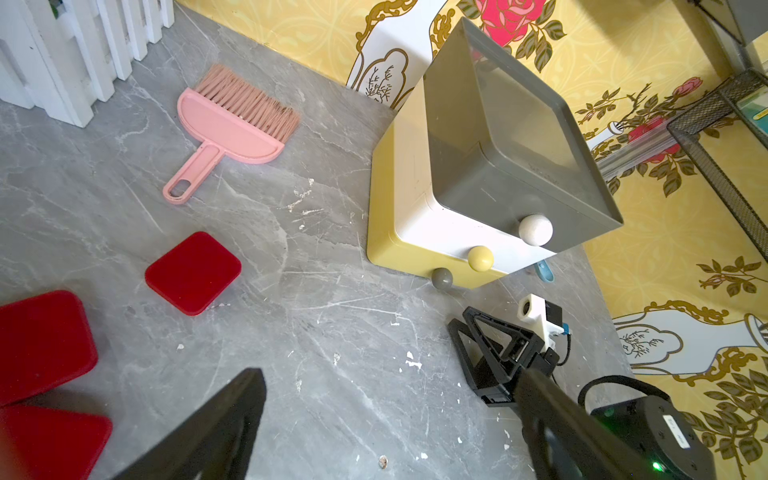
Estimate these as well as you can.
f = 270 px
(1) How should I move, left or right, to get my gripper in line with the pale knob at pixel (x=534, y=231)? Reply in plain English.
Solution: To bring the tool in line with the pale knob at pixel (x=534, y=231), nudge it right.
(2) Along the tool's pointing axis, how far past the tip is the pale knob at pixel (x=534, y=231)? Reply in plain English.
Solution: Moving straight along its axis, the tool tip reaches the level of the pale knob at pixel (x=534, y=231) after 162mm.
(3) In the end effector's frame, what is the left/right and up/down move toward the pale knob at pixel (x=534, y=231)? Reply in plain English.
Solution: In gripper coordinates, pointing the fingers straight at the pale knob at pixel (x=534, y=231) calls for a shift of 139mm to the right and 24mm down.
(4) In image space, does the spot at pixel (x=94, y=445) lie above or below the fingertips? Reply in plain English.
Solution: In the photo, the spot at pixel (x=94, y=445) is below the fingertips.
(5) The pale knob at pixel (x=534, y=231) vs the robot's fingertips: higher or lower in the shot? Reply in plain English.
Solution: The pale knob at pixel (x=534, y=231) is higher in the shot.
